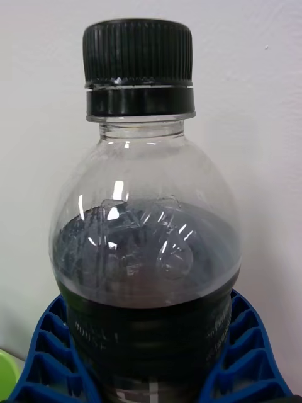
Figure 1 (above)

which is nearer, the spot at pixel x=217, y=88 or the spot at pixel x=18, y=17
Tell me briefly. The spot at pixel x=217, y=88 is nearer the lens.
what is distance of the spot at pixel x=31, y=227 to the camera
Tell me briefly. 29.3 cm.
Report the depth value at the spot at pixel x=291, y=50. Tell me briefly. That's 14.4 cm.
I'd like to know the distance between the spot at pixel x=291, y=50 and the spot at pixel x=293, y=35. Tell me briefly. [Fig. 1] Just about 0.8 cm.
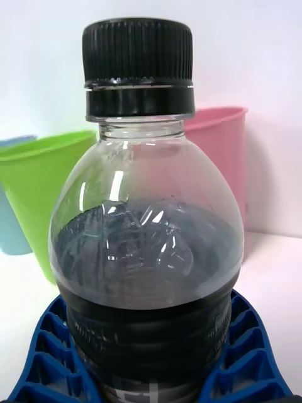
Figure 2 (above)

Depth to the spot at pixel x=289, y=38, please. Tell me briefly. The camera is 30.6 cm from the spot at pixel x=289, y=38.
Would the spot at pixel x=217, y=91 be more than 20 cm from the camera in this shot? yes
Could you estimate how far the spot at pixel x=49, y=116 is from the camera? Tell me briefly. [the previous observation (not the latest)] Looks like 21.7 cm.
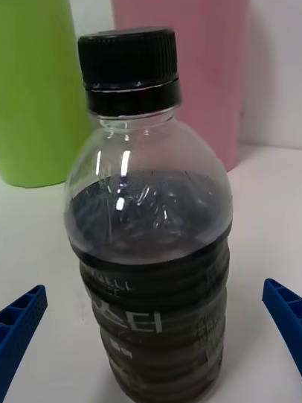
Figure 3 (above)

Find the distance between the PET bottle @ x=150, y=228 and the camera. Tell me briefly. Somewhere near 9.4 cm.
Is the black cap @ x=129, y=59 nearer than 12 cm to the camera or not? yes
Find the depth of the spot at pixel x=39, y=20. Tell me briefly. The spot at pixel x=39, y=20 sits about 31.4 cm away.
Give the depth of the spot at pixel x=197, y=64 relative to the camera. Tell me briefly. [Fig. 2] 37.1 cm, roughly.
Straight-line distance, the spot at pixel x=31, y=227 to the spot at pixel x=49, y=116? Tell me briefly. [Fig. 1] Looks like 14.0 cm.
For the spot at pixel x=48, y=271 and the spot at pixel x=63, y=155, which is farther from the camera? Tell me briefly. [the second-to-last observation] The spot at pixel x=48, y=271 sits farther back.
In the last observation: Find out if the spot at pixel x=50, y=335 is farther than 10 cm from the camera yes
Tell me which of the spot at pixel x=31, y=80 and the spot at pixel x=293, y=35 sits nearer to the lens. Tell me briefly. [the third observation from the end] That would be the spot at pixel x=293, y=35.
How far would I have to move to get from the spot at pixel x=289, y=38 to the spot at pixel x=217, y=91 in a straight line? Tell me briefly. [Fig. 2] Roughly 10.5 cm in a straight line.
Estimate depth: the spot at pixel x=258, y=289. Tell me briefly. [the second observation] 33.2 cm from the camera.
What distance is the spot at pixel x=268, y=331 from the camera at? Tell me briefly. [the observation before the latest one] 27.6 cm from the camera.
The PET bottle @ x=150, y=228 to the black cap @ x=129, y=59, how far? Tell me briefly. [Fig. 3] Roughly 4.9 cm in a straight line.
